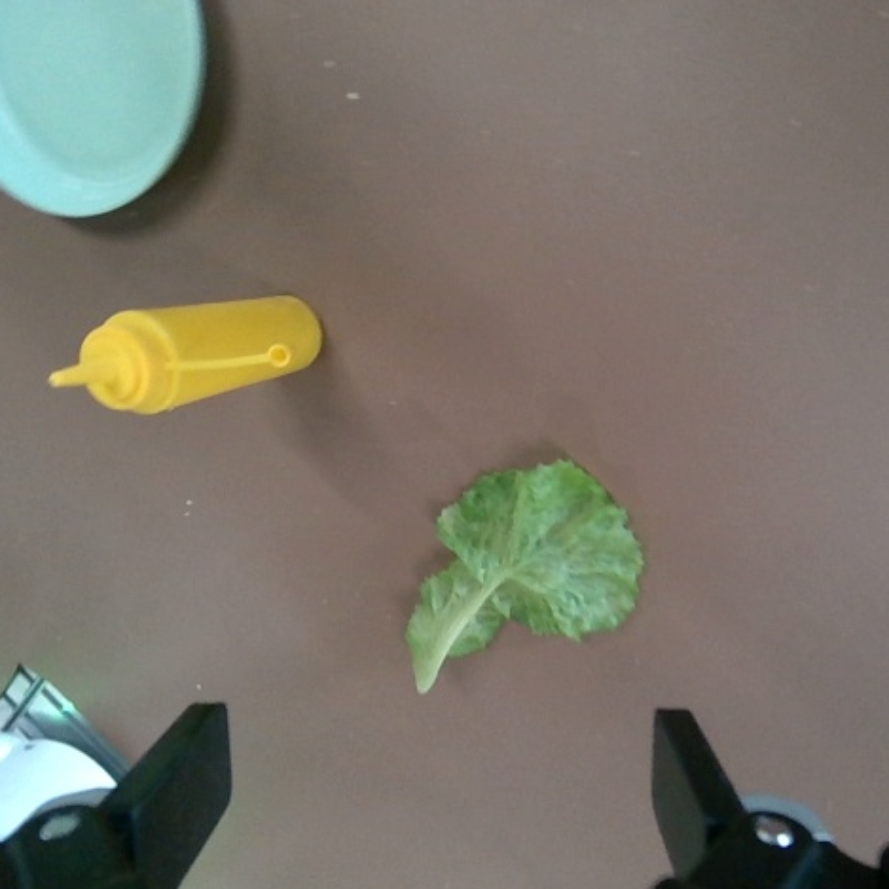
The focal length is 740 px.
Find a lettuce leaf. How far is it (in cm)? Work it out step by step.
Pixel: (529, 567)
Edge pixels: (419, 596), (629, 524)
Size in the image = sqrt((629 - 419)**2 + (596 - 524)**2) = 222 px
Actual size ~ 14.0 cm
Distance = focal length * actual size / size in the image = 740 * 14.0 / 222 = 46.7 cm
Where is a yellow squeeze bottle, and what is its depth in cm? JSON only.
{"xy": [198, 357], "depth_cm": 33.4}
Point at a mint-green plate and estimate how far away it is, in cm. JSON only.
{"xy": [65, 95], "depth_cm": 46.1}
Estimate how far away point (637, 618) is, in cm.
44.5
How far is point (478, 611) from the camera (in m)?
0.455
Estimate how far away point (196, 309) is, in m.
0.359
